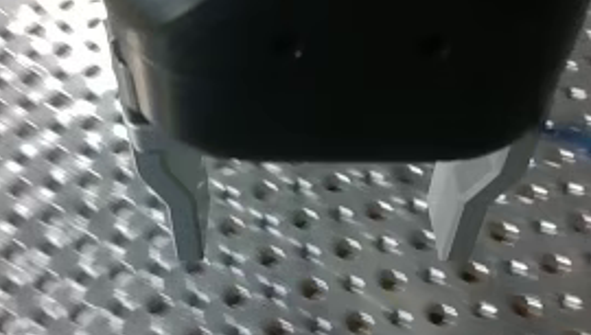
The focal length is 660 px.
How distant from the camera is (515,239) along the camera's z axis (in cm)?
24.2

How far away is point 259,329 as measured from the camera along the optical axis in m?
0.231

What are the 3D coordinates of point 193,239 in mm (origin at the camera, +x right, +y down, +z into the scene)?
(-27, 19, 172)

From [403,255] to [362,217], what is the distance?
2.1cm

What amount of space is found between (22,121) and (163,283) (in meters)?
0.104

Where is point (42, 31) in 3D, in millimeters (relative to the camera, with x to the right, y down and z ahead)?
(-119, -64, 315)

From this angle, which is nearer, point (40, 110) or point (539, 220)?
point (539, 220)

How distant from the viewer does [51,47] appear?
1.015 feet

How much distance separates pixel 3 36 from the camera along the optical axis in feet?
1.035

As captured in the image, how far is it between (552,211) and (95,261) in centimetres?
17.2

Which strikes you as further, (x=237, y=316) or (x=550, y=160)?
(x=550, y=160)

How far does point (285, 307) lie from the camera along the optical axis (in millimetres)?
235

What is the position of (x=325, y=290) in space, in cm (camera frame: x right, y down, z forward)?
(1.1, 4.4, 23.7)

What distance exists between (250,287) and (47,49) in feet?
0.510

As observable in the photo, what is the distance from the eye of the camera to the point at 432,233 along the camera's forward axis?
0.247 meters

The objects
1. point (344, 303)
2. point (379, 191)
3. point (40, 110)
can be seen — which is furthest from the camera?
point (40, 110)

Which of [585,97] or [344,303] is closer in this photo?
[344,303]

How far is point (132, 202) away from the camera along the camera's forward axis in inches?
10.34

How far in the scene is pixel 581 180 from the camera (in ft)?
0.830

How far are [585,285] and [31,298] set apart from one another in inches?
7.84

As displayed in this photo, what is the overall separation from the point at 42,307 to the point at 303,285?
97mm

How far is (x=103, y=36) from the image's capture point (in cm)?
31.0

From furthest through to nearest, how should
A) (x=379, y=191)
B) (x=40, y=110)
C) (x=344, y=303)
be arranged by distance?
(x=40, y=110), (x=379, y=191), (x=344, y=303)
